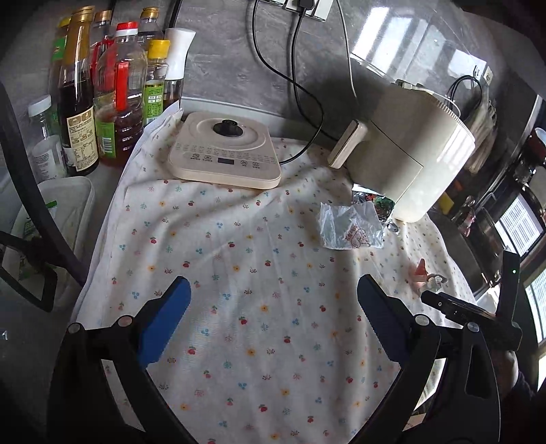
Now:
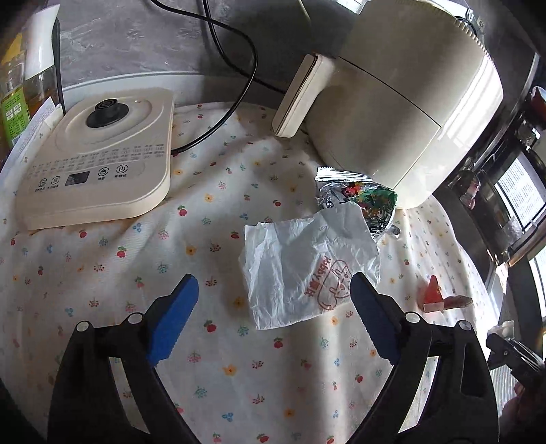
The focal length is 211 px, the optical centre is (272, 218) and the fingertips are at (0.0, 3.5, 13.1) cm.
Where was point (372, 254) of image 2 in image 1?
[378, 228]
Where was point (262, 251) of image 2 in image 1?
[326, 216]
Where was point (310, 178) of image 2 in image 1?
[348, 192]
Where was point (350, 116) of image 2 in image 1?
[373, 159]
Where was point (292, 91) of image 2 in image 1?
[342, 141]
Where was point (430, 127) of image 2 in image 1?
[417, 167]
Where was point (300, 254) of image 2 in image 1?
[343, 221]
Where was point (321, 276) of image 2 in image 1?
[353, 232]
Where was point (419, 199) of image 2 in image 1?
[416, 217]
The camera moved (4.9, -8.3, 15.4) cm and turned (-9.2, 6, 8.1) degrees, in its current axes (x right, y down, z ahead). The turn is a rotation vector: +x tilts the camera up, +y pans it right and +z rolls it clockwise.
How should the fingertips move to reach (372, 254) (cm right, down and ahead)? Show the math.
Match in image 1: (378, 228)
Lens distortion: small
With the camera's turn undone = (378, 228) rotated by (9.2, -6, -8.1) degrees = (351, 181)
Parallax in y = 181 - 254 = -73 px
Pixels from centre = 181 - 218 = -37 px
Depth = (focal length * move down - pixels from centre * move ahead) / parallax = (211 * (-8.3) - (-37) * 15.4) / (-73) = (-1751.3 - (-569.8)) / (-73) = -1181.5 / (-73) = 16.2 cm
Right of the camera ~ 8.5 cm
Down from the camera ~ 3.0 cm
From the fingertips = (right, down, depth) - fingertips = (8.5, 3.0, 16.2) - (0.0, 3.5, 13.1) = (8.5, -0.5, 3.1) cm
If I closed now, would that point be between the fingertips? no
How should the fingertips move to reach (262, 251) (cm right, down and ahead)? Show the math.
Match in image 1: (326, 216)
Lens distortion: small
With the camera's turn undone = (326, 216) rotated by (9.2, -6, -8.1) degrees = (301, 176)
Parallax in y = 176 - 251 = -75 px
Pixels from centre = 176 - 218 = -42 px
Depth = (focal length * move down - pixels from centre * move ahead) / parallax = (211 * (-8.3) - (-42) * 15.4) / (-75) = (-1751.3 - (-646.8)) / (-75) = -1104.5 / (-75) = 14.7 cm
Right of the camera = (x - centre x) * depth / focal length = (262 - 272) * 14.7 / 211 = -0.7 cm
Down from the camera = (y - centre y) * depth / focal length = (251 - 218) * 14.7 / 211 = 2.3 cm
From the fingertips = (right, down, depth) - fingertips = (-0.7, 2.3, 14.7) - (0.0, 3.5, 13.1) = (-0.7, -1.2, 1.6) cm
If I closed now, would that point be between the fingertips? no
